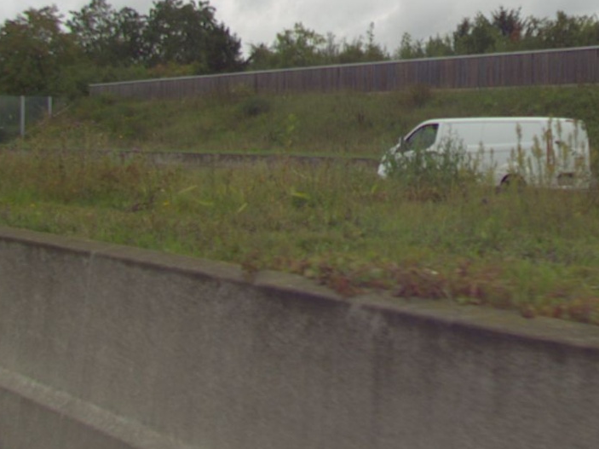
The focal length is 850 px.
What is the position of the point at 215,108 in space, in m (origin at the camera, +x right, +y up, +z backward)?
(-4.86, 6.59, -49.89)

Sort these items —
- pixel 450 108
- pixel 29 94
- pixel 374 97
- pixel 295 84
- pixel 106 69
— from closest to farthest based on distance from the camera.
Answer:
1. pixel 450 108
2. pixel 374 97
3. pixel 295 84
4. pixel 29 94
5. pixel 106 69

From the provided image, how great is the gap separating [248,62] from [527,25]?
2562cm

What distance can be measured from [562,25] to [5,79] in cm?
5032

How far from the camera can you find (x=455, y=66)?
3802 cm

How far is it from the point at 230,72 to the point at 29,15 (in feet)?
80.1

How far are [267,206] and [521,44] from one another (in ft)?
107

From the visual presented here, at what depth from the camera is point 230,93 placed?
4945 cm

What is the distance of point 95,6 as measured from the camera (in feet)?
261

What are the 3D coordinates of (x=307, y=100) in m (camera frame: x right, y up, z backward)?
(0.40, 6.32, -44.32)

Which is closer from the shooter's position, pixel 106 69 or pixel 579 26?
pixel 579 26

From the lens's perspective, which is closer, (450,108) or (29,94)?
(450,108)

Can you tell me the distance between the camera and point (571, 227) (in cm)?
534

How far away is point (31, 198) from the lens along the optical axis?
25.7ft

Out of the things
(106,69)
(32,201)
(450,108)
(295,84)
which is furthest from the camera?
(106,69)

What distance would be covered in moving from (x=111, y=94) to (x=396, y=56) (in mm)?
26709

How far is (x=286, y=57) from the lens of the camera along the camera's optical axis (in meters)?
49.5

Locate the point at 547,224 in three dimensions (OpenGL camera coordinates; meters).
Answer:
(1.58, -0.01, -5.34)

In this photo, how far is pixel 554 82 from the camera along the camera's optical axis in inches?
1344

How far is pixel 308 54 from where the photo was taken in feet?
166

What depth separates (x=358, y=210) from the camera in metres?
6.54

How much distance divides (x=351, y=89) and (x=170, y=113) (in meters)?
14.0

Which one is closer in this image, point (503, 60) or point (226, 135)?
point (503, 60)
